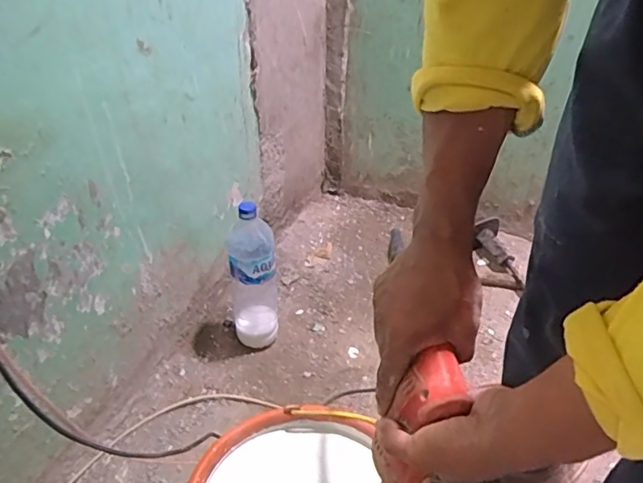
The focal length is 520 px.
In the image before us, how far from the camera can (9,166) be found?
595 mm

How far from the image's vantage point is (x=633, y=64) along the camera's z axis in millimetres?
426

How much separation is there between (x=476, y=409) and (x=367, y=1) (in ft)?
3.302

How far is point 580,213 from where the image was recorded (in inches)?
20.10

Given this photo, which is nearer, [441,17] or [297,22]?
[441,17]

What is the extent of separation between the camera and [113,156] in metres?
0.736

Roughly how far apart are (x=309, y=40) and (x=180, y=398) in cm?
81.2

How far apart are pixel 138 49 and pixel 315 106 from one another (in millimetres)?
602

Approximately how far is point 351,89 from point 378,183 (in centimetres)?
25.3

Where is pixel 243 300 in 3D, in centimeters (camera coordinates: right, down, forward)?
(-15.8, 11.9, 101.9)

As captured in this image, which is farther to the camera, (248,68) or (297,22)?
(297,22)

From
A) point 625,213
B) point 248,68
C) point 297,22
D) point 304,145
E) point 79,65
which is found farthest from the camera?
point 304,145

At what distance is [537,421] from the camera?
328mm

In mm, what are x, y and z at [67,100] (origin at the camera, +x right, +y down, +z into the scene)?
(-317, -173, 644)

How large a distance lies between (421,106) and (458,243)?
0.113 m

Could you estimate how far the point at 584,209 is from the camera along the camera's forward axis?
1.653 ft

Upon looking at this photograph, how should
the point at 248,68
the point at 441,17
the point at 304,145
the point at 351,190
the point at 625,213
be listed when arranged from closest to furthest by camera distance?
the point at 441,17
the point at 625,213
the point at 248,68
the point at 304,145
the point at 351,190

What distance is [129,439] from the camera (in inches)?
33.81

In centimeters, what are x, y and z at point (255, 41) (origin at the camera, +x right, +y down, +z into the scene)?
(-12.6, -37.2, 99.7)

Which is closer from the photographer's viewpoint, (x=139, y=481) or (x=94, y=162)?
(x=94, y=162)

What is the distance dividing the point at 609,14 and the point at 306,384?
740 millimetres

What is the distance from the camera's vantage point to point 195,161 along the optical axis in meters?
0.924

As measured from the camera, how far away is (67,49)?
0.629m
